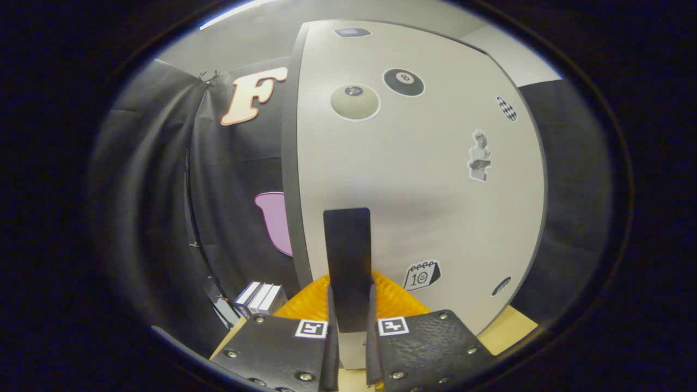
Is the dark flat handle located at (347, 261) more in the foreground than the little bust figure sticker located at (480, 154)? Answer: yep
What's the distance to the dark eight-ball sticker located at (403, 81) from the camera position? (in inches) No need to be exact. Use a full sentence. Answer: Along the camera's viewing axis, the dark eight-ball sticker located at (403, 81) is 6 inches out.
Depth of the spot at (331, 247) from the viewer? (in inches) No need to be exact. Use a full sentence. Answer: Seen from the camera, the spot at (331, 247) lies at a depth of 5 inches.
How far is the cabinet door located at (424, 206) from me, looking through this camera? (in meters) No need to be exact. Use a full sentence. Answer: In camera coordinates, the cabinet door located at (424, 206) has a depth of 0.16 meters.
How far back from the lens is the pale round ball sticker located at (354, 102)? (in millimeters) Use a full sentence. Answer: The distance from the camera to the pale round ball sticker located at (354, 102) is 139 millimeters.
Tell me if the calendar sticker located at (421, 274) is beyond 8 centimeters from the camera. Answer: yep
